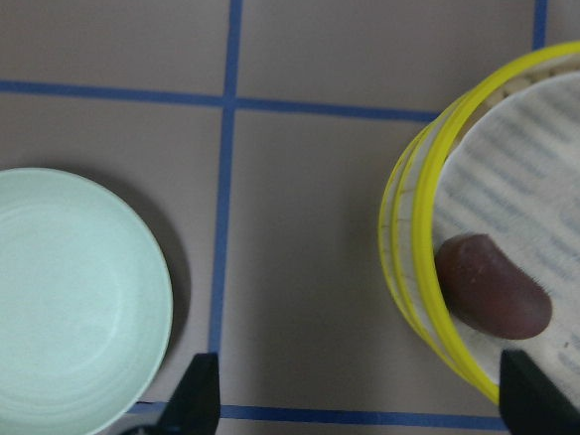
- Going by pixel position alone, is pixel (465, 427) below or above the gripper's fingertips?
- Below.
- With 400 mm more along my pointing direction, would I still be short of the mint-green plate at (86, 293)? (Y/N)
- N.
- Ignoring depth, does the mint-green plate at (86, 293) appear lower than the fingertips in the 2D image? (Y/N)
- N.
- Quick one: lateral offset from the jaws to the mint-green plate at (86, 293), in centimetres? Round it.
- Left: 19 cm.
